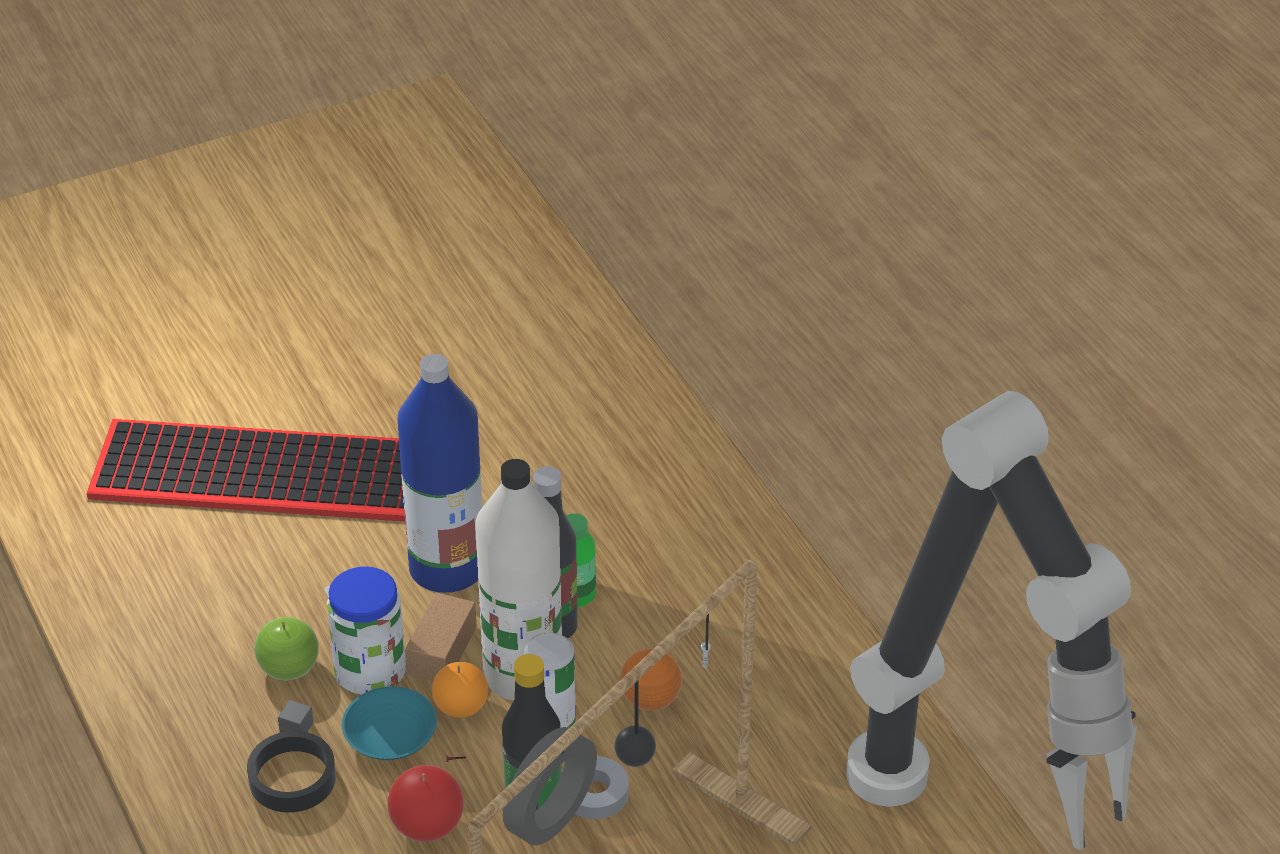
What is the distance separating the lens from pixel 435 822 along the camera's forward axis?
2.819 meters

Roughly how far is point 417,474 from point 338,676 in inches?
9.37

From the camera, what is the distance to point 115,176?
369.0 centimetres

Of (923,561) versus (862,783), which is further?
(862,783)

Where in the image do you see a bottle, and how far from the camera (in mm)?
[440, 479], 3003 mm

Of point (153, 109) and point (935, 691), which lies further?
point (153, 109)

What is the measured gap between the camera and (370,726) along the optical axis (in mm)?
2973

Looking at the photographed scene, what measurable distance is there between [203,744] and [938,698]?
4.633 ft

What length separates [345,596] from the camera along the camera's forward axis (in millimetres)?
2939

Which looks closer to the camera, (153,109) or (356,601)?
(356,601)

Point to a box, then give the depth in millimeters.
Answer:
(440, 635), 3019 millimeters

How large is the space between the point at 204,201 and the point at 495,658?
97.2 cm

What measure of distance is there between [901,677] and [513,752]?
0.401 meters

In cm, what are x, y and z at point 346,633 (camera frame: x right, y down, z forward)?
(-31.5, 22.2, 294.1)

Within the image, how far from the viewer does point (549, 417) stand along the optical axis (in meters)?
3.342

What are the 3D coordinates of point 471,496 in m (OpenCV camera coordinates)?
(-0.187, 0.077, 3.044)

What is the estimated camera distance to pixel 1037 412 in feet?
8.150

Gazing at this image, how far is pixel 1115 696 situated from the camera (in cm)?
255.7

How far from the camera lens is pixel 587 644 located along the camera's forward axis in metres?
3.067
